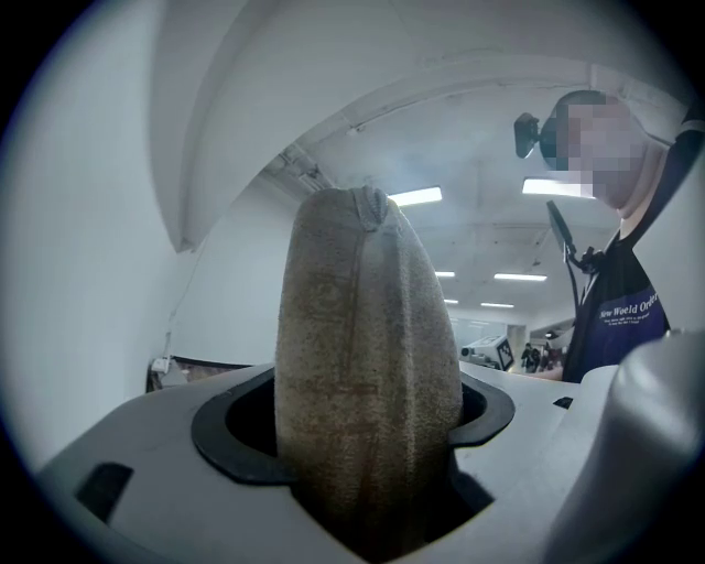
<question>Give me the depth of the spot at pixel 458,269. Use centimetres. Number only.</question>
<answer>482.2</answer>
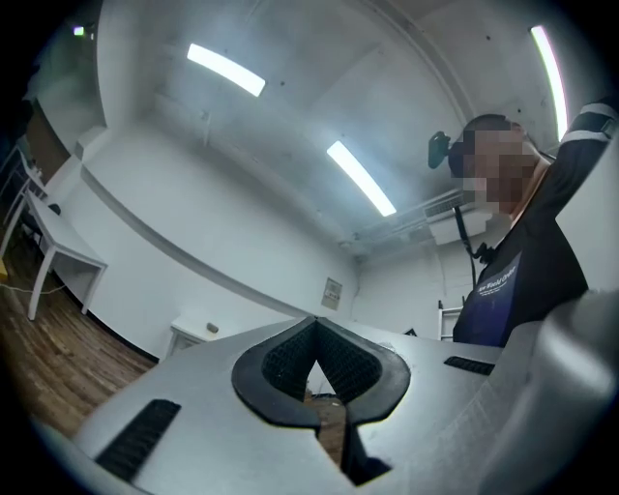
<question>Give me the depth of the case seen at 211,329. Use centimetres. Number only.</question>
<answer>159.8</answer>
